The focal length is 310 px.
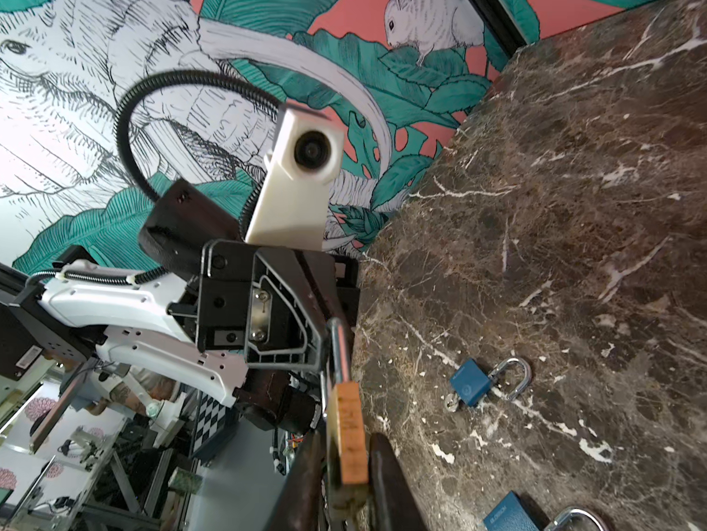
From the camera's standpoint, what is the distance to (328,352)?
12.4cm

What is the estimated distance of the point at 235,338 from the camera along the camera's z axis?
196 mm

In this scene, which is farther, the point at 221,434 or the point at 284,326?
the point at 221,434

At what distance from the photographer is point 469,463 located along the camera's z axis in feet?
0.995

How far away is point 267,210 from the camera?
187mm

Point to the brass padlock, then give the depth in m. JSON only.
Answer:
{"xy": [349, 426], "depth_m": 0.084}

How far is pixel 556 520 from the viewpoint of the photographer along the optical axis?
22.7 centimetres

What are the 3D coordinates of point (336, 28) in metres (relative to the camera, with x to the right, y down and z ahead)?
(-0.036, -0.438, 0.624)

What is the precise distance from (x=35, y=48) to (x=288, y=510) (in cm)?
80.7

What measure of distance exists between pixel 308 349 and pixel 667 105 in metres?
0.448

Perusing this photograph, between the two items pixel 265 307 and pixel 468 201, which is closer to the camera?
pixel 265 307

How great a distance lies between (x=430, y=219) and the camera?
590 mm

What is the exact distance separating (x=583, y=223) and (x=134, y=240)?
79.3 centimetres

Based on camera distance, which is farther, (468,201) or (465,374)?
(468,201)

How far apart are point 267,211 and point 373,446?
0.467 ft

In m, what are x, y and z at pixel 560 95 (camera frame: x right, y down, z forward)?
(0.311, -0.239, 0.489)

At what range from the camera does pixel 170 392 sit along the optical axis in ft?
4.117

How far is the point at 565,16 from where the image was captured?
1.893ft
